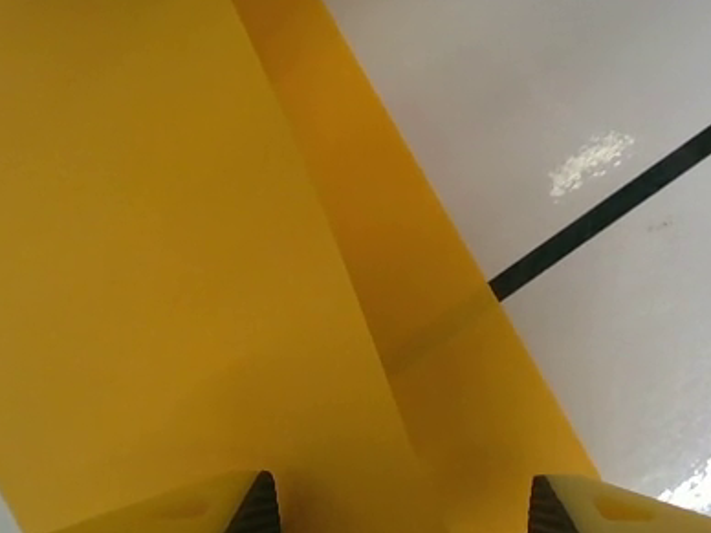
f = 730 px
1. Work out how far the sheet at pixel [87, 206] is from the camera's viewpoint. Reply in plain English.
The sheet at pixel [87, 206] appears at a camera distance of 130 mm.
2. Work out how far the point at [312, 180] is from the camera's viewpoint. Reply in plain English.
The point at [312, 180] appears at a camera distance of 126 mm.
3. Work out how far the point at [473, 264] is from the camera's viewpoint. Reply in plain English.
The point at [473, 264] appears at a camera distance of 123 mm.
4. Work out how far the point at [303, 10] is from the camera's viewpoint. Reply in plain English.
The point at [303, 10] appears at a camera distance of 124 mm.
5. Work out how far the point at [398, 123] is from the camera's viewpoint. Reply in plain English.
The point at [398, 123] appears at a camera distance of 123 mm.
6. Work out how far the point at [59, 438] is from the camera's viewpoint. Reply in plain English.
The point at [59, 438] appears at a camera distance of 133 mm.
